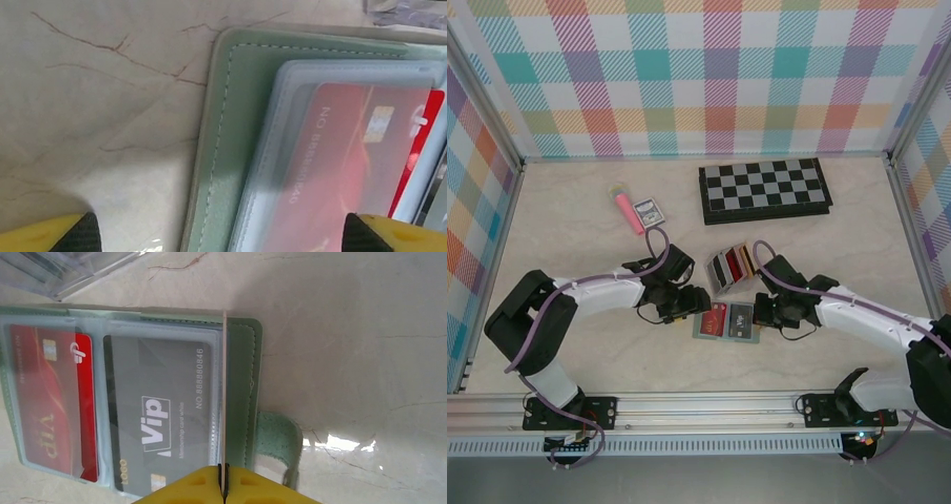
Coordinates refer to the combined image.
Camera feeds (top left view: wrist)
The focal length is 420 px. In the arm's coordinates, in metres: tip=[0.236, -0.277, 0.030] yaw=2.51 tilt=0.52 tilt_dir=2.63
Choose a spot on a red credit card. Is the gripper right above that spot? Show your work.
Red credit card: at (339, 183)
Spot straight below the gripper: (198, 207)
Error right in the picture: about 0.040 m
Error up in the picture: about -0.002 m
Picture right, in the arm's axes = (cos(yaw), sin(yaw)) = (cos(2.51), sin(2.51)) = (-0.807, 0.590)
Picture up, in the arm's axes = (-sin(yaw), cos(yaw)) = (-0.590, -0.807)
Move = error right * picture right + error up * picture up = 0.040 * (-0.807, 0.590) + (-0.002) * (-0.590, -0.807) = (-0.031, 0.025) m
Target = tip + move = (0.236, -0.277) + (-0.031, 0.025) = (0.205, -0.252) m
Distance to move = sqrt((-0.031)^2 + 0.025^2) = 0.040 m
Lined up (within 0.02 m)? 0.040 >= 0.02, so no
